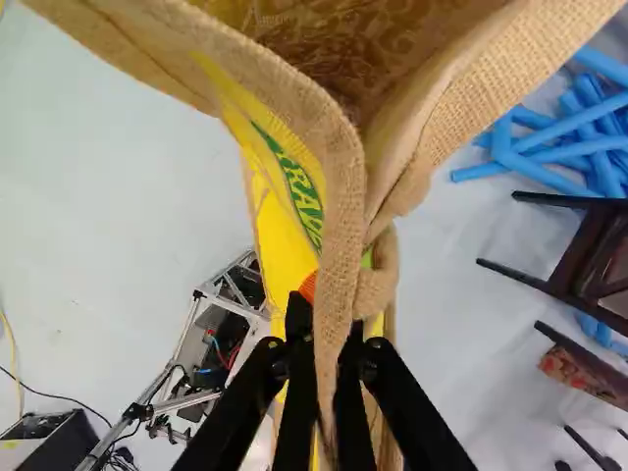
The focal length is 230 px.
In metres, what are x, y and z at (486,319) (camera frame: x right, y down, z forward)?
(0.846, 0.382, 1.211)

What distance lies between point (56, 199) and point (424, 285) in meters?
1.887

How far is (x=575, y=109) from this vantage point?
2.917 feet

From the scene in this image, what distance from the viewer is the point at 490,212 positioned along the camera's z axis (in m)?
1.091

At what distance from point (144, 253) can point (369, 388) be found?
1408 millimetres

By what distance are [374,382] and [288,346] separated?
1.89 inches

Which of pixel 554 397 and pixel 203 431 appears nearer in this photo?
pixel 203 431

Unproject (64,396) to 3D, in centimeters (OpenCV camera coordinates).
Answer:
(-158.4, 92.9, 138.4)

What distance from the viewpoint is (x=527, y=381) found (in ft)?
4.227

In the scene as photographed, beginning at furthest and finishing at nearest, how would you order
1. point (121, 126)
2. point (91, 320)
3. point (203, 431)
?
1. point (91, 320)
2. point (121, 126)
3. point (203, 431)

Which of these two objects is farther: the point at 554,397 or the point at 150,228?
the point at 554,397

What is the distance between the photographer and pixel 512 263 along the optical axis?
1.143 meters

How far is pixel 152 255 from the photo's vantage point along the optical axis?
3.894ft

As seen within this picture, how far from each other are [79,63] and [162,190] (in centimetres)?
66.1

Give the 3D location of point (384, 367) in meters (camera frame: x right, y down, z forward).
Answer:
(0.030, 0.059, 0.113)

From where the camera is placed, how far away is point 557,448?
1398mm

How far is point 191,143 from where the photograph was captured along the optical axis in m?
1.070

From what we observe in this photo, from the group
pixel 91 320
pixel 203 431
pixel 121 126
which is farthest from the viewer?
pixel 91 320

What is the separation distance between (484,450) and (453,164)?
169.2 centimetres

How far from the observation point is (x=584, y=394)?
130.5cm

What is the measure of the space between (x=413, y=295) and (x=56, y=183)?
1860mm

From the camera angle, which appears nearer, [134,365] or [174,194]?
[174,194]

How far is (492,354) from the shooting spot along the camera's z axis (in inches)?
49.36
